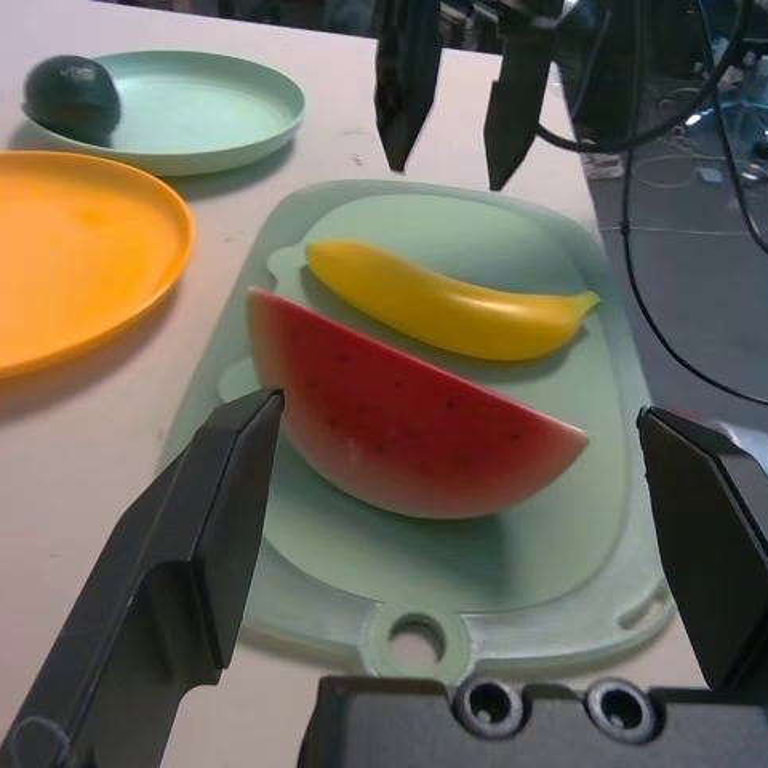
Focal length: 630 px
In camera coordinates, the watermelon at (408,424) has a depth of 22cm.
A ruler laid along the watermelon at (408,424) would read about 11cm.
